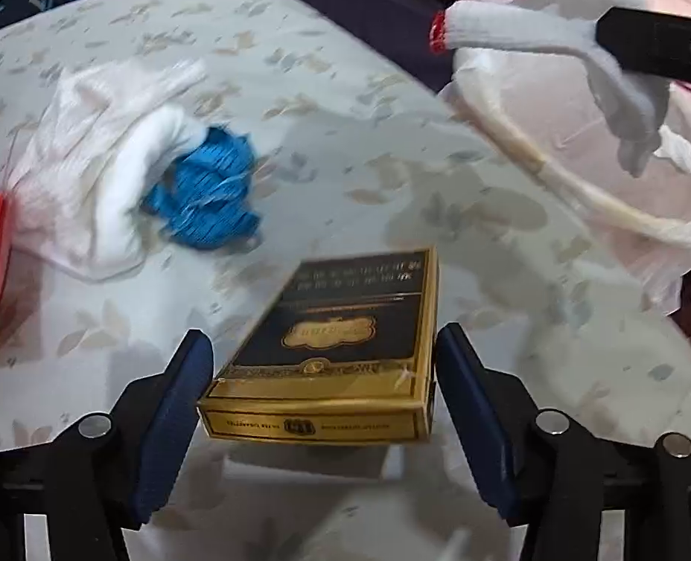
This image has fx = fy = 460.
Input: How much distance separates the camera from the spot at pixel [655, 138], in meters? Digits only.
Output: 0.111
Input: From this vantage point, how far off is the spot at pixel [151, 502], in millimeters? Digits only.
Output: 69
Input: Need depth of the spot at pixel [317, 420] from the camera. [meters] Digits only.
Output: 0.099
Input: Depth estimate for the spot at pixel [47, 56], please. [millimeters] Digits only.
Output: 257
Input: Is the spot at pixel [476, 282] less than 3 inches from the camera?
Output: no
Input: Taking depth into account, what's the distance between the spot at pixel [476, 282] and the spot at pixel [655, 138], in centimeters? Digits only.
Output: 10.7
